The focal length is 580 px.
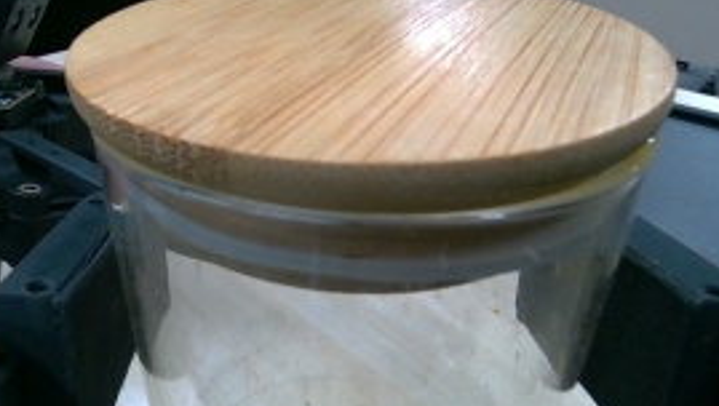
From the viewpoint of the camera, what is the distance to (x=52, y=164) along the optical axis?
0.494 ft

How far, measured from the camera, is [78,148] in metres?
0.207

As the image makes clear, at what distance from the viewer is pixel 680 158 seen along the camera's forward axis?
37.4 cm

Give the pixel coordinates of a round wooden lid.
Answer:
(378, 73)

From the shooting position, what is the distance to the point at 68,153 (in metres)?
0.157

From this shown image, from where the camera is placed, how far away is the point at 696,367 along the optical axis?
7.4 cm

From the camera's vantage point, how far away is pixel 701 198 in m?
0.335

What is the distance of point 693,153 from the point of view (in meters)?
0.379
